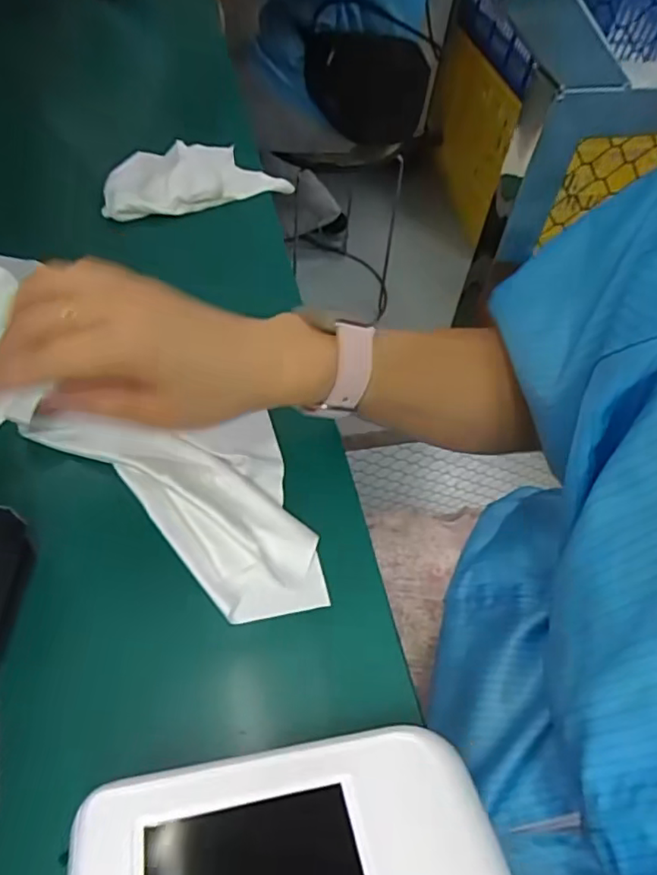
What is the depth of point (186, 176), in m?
0.503
